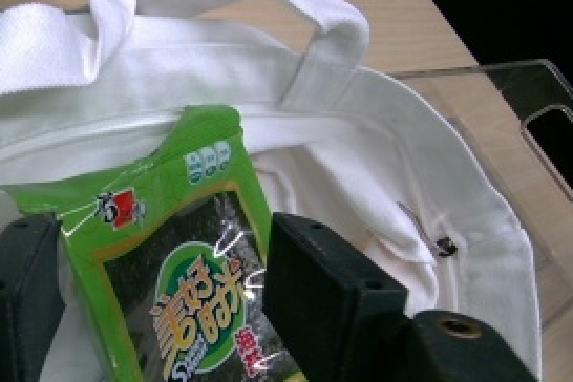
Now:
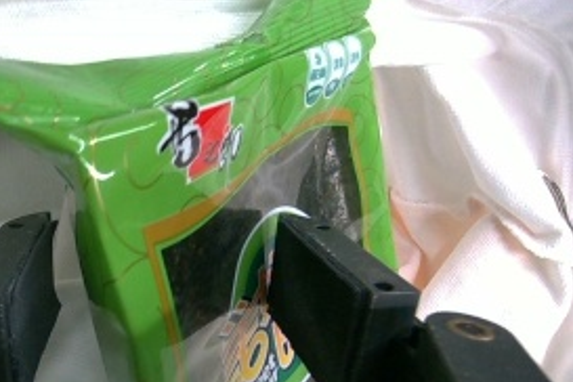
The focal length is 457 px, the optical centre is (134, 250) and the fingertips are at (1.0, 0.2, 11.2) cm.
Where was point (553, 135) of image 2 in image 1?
[408, 177]
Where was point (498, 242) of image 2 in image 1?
[381, 255]
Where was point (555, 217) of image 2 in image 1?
[412, 232]
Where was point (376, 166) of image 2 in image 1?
[263, 213]
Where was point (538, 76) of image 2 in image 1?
[387, 140]
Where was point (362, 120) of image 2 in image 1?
[246, 186]
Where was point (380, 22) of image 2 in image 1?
[250, 126]
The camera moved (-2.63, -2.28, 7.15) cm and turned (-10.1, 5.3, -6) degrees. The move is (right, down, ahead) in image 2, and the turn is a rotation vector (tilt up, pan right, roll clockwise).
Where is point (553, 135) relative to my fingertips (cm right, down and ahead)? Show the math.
Same point in image 1: (408, 177)
Lens distortion: small
With the camera's turn undone = (408, 177) rotated by (10.1, -5.3, 6) degrees = (373, 124)
Parallax in x = 373 - 553 = -180 px
Pixels from centre = 373 - 134 = 239 px
Depth = (focal length · move right - pixels from centre · move ahead) / parallax = (457 · (-2.63) - 239 · 7.15) / (-180) = (-1201.91 - 1708.85) / (-180) = -2910.76 / (-180) = 16.2 cm
Right of the camera = (x - centre x) · depth / focal length = (553 - 134) · 16.2 / 457 = 14.9 cm
Down from the camera = (y - centre y) · depth / focal length = (135 - 250) · 16.2 / 457 = -4.1 cm
Offset = (right, down, depth) - fingertips = (14.9, -4.1, 16.2) - (1.0, 0.2, 11.2) = (13.9, -4.3, 5.0) cm
If I closed now, would that point be between the fingertips? no
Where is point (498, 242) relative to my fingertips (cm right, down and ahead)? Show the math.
Same point in image 1: (381, 255)
Lens distortion: small
With the camera's turn undone = (381, 255) rotated by (10.1, -5.3, 6) degrees = (333, 198)
Parallax in x = 333 - 498 = -165 px
Pixels from centre = 333 - 134 = 199 px
Depth = (focal length · move right - pixels from centre · move ahead) / parallax = (457 · (-2.63) - 199 · 7.15) / (-165) = (-1201.91 - 1422.85) / (-165) = -2624.76 / (-165) = 15.9 cm
Right of the camera = (x - centre x) · depth / focal length = (498 - 134) · 15.9 / 457 = 12.7 cm
Down from the camera = (y - centre y) · depth / focal length = (242 - 250) · 15.9 / 457 = -0.3 cm
Offset = (right, down, depth) - fingertips = (12.7, -0.3, 15.9) - (1.0, 0.2, 11.2) = (11.7, -0.5, 4.7) cm
If I closed now, would that point be between the fingertips? no
